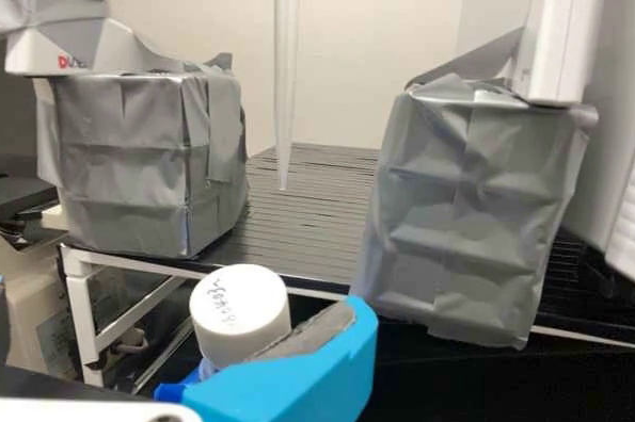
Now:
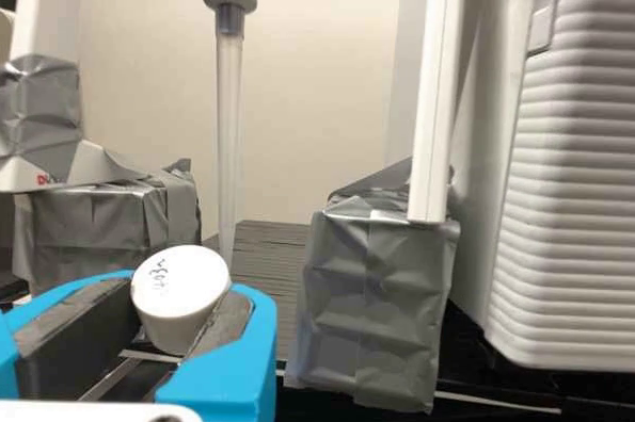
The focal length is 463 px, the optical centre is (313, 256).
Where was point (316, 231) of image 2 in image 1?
[399, 120]
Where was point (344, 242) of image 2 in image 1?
[435, 134]
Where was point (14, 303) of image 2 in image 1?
[43, 212]
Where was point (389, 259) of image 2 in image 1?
[493, 157]
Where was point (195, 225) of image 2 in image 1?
[240, 130]
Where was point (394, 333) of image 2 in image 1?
[489, 252]
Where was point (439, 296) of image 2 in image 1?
[555, 206]
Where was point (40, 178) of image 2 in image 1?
[61, 60]
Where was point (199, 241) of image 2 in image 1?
[243, 151]
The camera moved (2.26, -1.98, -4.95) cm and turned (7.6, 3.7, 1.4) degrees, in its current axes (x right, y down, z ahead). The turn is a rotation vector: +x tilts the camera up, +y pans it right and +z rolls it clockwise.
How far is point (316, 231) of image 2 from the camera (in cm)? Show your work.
In image 1: (399, 120)
Lens distortion: small
Without the rotation = (399, 120) rotated by (-7.6, -3.7, -1.4) degrees = (364, 184)
Disparity in x = 364 - 316 = 48 px
Pixels from centre = 364 - 313 = 51 px
Depth = (focal length × move right - pixels from centre × move ahead) / disparity = (463 × 2.26 - 51 × (-4.95)) / 48 = (1046.38 - (-252.45)) / 48 = 1298.83 / 48 = 27.1 cm
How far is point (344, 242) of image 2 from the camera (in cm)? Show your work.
In image 1: (435, 134)
Lens distortion: small
Without the rotation = (435, 134) rotated by (-7.6, -3.7, -1.4) degrees = (399, 197)
Disparity in x = 399 - 344 = 55 px
Pixels from centre = 399 - 313 = 86 px
Depth = (focal length × move right - pixels from centre × move ahead) / disparity = (463 × 2.26 - 86 × (-4.95)) / 55 = (1046.38 - (-425.7)) / 55 = 1472.08 / 55 = 26.8 cm
